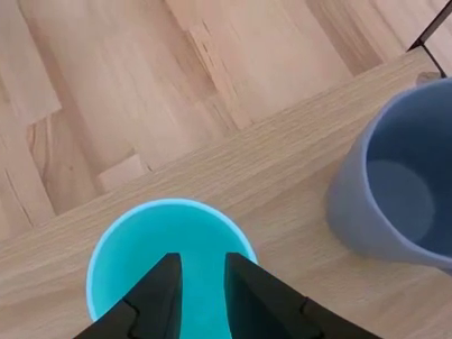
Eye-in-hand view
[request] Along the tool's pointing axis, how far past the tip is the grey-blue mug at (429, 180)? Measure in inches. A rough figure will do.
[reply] ~5 in
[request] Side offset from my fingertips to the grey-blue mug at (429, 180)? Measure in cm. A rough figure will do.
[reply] 16 cm to the right
